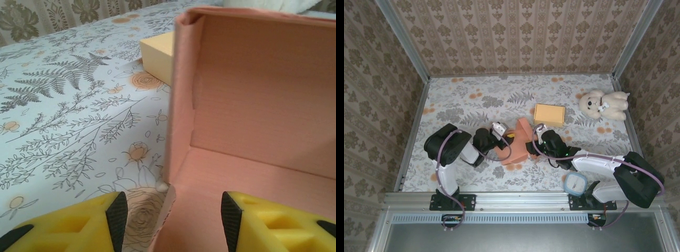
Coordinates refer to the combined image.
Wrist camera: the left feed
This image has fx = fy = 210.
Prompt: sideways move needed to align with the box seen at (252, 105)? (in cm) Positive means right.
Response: 5.0

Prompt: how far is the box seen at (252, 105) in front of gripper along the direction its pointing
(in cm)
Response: 5.3

